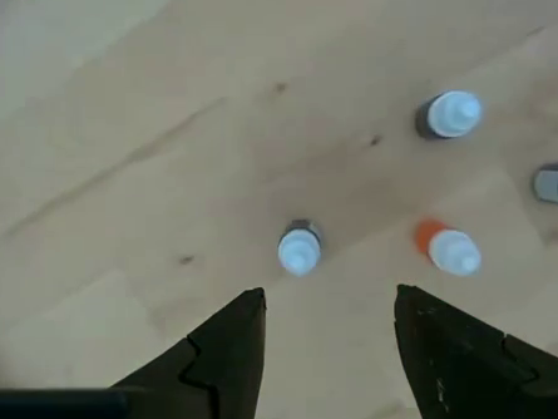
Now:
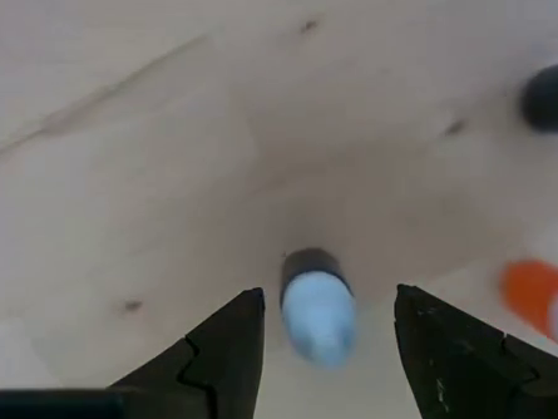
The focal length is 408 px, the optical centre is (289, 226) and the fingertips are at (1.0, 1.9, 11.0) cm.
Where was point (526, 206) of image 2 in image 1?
[424, 186]
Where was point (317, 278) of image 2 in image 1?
[298, 234]
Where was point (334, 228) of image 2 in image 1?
[309, 205]
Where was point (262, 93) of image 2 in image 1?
[257, 129]
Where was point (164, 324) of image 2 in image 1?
[209, 271]
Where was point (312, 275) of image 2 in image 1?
[296, 232]
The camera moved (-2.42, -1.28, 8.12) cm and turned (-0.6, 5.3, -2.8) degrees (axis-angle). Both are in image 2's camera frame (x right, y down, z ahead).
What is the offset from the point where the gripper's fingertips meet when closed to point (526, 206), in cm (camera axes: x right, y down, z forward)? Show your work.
Match in image 1: (424, 186)
Lens distortion: small
Without the rotation = (424, 186) rotated by (0.6, -5.3, 2.8) degrees = (385, 188)
Disparity in x = 385 - 526 = -141 px
Pixels from centre = 385 - 289 = 96 px
Depth = (focal length * move right - pixels from centre * move ahead) / disparity = (408 * (-2.42) - 96 * 8.12) / (-141) = (-987.36 - 779.52) / (-141) = -1766.88 / (-141) = 12.5 cm
Right of the camera = (x - centre x) * depth / focal length = (526 - 289) * 12.5 / 408 = 7.3 cm
Down from the camera = (y - centre y) * depth / focal length = (206 - 226) * 12.5 / 408 = -0.6 cm
From the fingertips = (right, down, depth) - fingertips = (7.3, -0.6, 12.5) - (1.0, 1.9, 11.0) = (6.3, -2.5, 1.5) cm
If I closed now, would that point be between the fingertips? no
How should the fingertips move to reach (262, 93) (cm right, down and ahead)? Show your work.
Match in image 1: (257, 129)
Lens distortion: small
Without the rotation = (257, 129) rotated by (0.6, -5.3, 2.8) degrees = (223, 121)
Disparity in x = 223 - 262 = -39 px
Pixels from centre = 223 - 289 = -66 px
Depth = (focal length * move right - pixels from centre * move ahead) / disparity = (408 * (-2.42) - (-66) * 8.12) / (-39) = (-987.36 - (-535.92)) / (-39) = -451.44 / (-39) = 11.6 cm
Right of the camera = (x - centre x) * depth / focal length = (262 - 289) * 11.6 / 408 = -0.8 cm
Down from the camera = (y - centre y) * depth / focal length = (93 - 226) * 11.6 / 408 = -3.8 cm
From the fingertips = (right, down, depth) - fingertips = (-0.8, -3.8, 11.6) - (1.0, 1.9, 11.0) = (-1.8, -5.7, 0.6) cm
If I closed now, would that point be between the fingertips? no
